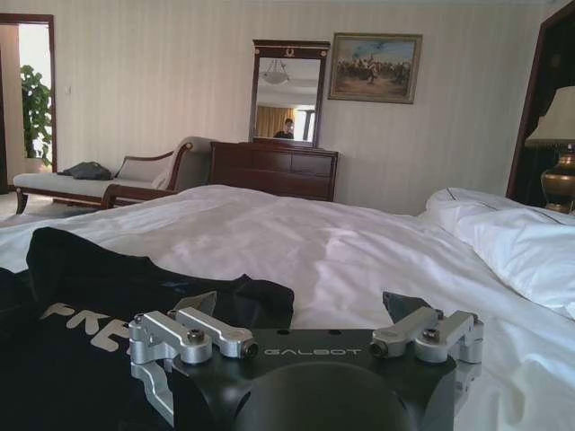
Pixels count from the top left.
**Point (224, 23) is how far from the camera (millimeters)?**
about 3493 mm

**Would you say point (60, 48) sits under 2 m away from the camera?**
no

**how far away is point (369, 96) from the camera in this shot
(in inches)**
about 131.5 in

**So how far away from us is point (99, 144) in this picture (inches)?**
about 155.8 in

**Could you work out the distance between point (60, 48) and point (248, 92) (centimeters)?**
about 223.4 cm

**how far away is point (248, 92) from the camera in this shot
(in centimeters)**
about 355.6 cm

